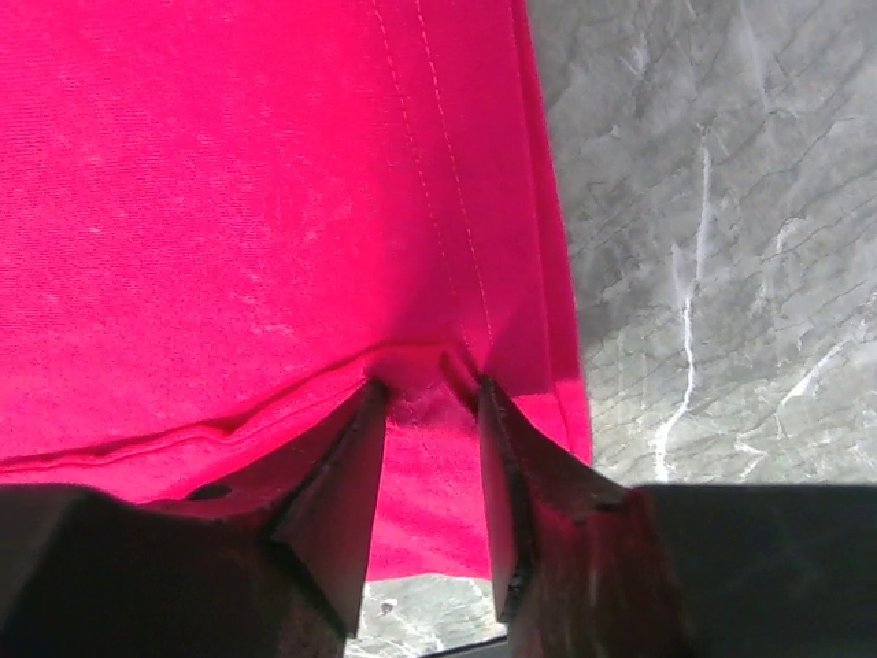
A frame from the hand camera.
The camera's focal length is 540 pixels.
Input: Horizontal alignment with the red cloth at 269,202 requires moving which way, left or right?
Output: Left.
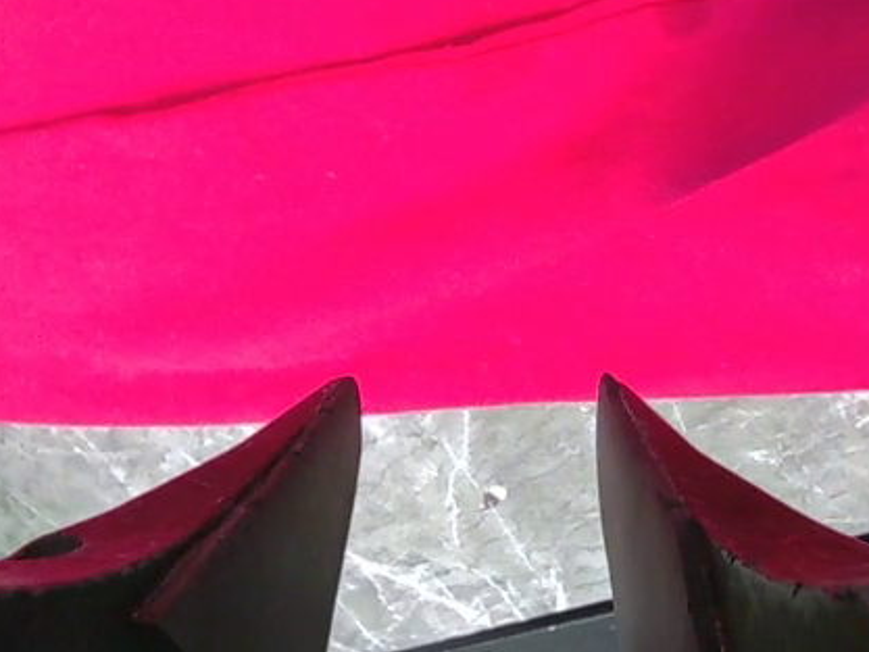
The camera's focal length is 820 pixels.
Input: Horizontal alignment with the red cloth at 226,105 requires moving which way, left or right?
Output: Left.
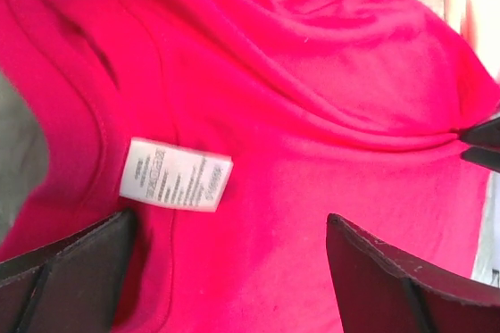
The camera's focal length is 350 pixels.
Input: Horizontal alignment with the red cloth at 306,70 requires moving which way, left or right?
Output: Right.
